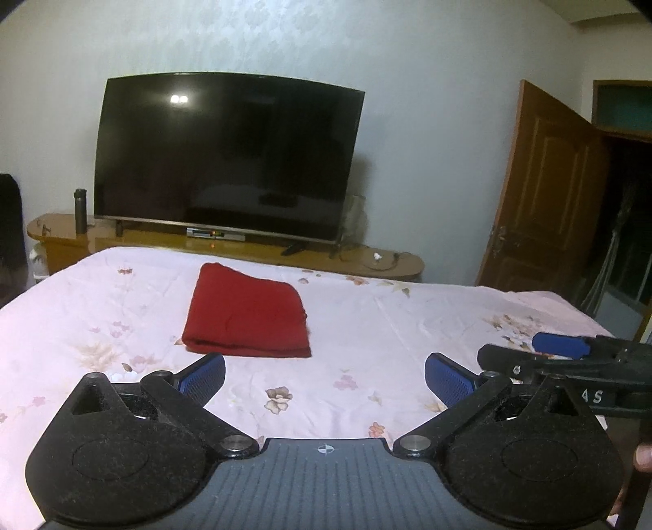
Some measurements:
<question>How far is the large dark television at [228, 155] located from the long wooden cabinet at [253, 245]?</question>
<answer>approximately 42.1 cm</answer>
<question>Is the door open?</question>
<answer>Yes, the brown door is standing open.</answer>
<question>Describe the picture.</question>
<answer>A black gripper faces a bed with a pale floral sheet and a folded red cloth, with a large TV on a wooden stand and an open brown door behind it.</answer>
<question>Would you say the large dark television at [228, 155] is behind the red garment at [247, 314], depth-wise, from the camera's view?</question>
<answer>yes</answer>
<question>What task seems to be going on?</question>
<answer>Folding a red cloth</answer>
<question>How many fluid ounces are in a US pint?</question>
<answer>There are 16 US fluid ounces in a US pint.</answer>
<question>Looking at this photo, would you say the brown wooden door at [542, 196] is nearer to the camera than the dark bottle at [80, 211]?</question>
<answer>no</answer>
